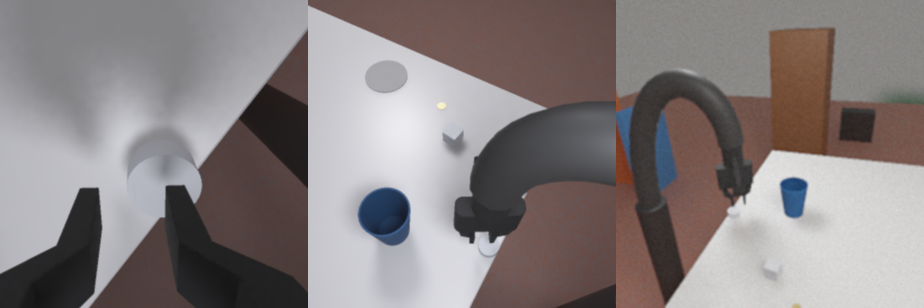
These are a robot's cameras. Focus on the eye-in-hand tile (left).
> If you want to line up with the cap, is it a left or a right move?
right
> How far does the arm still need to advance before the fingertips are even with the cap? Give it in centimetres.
2.3
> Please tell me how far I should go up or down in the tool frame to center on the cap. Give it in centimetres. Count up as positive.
0.3
